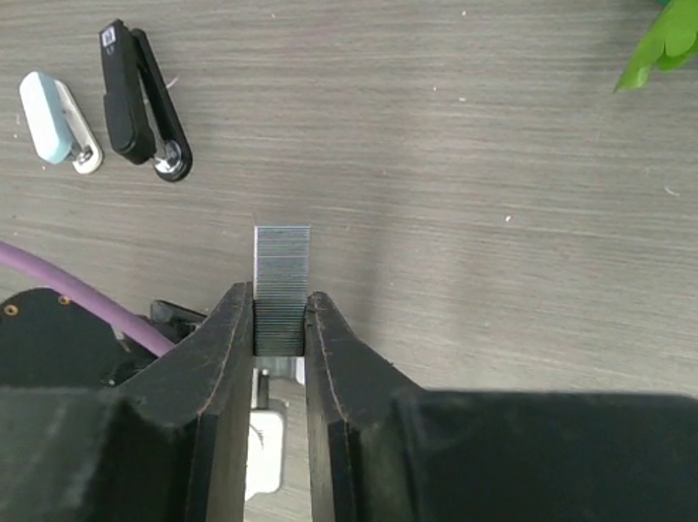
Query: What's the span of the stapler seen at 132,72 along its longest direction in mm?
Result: 142
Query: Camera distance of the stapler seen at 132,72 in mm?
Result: 460
